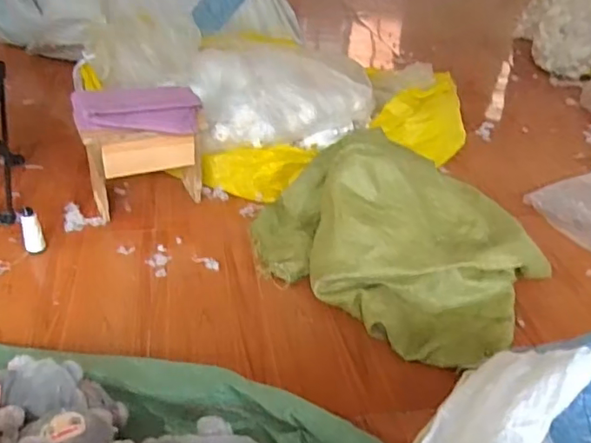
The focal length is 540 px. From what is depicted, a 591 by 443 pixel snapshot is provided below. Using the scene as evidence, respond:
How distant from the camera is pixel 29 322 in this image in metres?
1.07

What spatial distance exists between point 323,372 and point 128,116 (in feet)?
2.34

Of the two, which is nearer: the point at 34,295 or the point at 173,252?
the point at 34,295

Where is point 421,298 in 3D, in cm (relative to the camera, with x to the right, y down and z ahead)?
(27.2, 16.7, 117.0)

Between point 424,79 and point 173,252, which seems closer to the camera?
point 173,252

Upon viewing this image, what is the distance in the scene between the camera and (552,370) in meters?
0.72

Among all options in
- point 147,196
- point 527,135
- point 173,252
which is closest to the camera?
point 173,252

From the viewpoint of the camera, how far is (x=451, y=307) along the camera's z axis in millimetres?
1154

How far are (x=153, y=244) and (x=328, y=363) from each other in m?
0.52

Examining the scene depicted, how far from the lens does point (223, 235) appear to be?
1343mm

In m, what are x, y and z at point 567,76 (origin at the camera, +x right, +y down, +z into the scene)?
(1.243, -0.662, 2.474)

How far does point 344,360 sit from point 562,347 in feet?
1.31

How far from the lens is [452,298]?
3.823 ft

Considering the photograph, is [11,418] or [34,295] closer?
[11,418]

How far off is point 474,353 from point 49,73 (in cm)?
187.6

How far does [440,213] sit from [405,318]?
26.8 cm

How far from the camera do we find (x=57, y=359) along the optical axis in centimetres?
88.9

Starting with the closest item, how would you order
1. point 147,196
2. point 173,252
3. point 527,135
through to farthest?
1. point 173,252
2. point 147,196
3. point 527,135

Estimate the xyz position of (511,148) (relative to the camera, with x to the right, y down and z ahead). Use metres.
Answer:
(0.765, -0.257, 1.915)

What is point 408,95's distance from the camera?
5.600ft

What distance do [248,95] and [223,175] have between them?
238mm

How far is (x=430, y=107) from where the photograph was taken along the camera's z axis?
172.4 cm

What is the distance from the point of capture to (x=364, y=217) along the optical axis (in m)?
1.16
